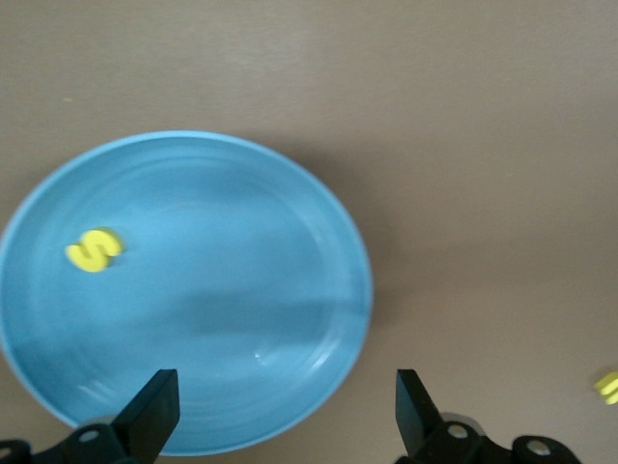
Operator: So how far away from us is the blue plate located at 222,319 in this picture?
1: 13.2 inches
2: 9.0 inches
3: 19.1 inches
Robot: 2
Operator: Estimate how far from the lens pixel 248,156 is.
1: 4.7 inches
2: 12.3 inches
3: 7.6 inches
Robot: 3
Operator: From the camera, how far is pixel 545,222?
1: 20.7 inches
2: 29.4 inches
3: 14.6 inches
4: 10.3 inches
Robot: 4
